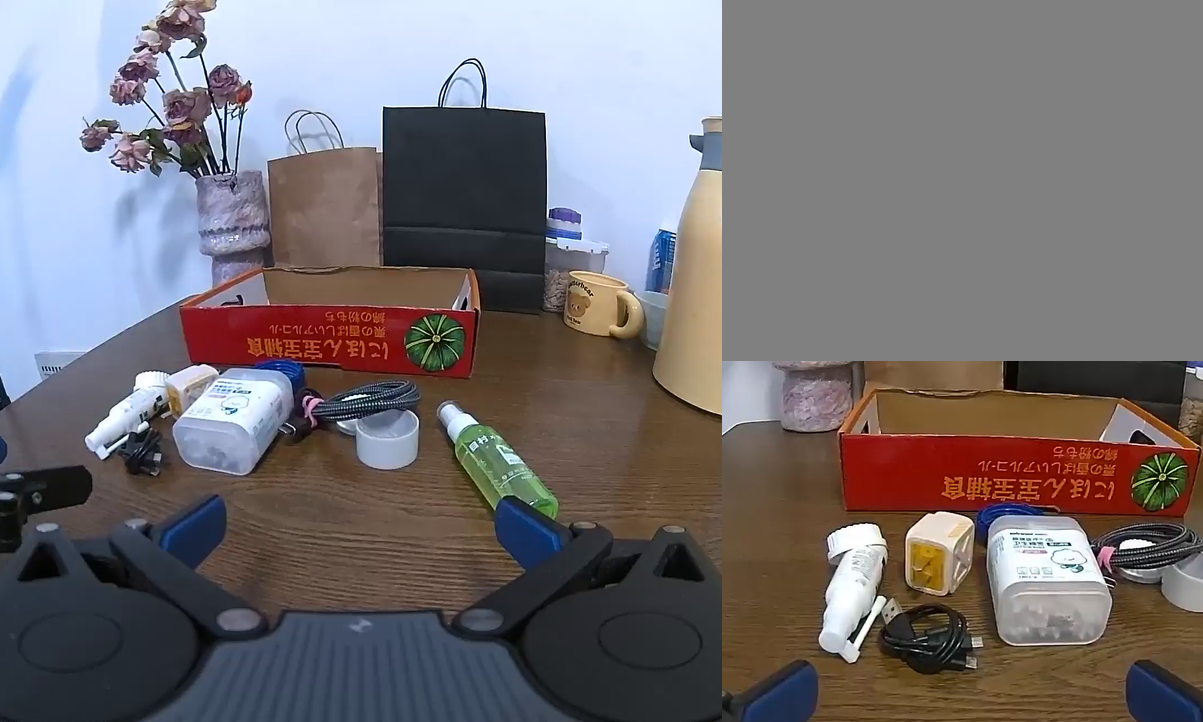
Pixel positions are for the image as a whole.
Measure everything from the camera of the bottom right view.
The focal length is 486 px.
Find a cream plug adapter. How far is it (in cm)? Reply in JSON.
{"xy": [938, 553], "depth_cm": 29.8}
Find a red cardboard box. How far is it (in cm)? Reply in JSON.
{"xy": [1015, 486], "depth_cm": 41.8}
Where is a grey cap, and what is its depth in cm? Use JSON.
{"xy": [1194, 580], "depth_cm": 29.6}
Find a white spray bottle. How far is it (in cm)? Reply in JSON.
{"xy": [850, 593], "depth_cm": 26.7}
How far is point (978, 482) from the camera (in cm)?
41.3
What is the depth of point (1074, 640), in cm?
27.1
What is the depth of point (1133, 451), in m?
0.407
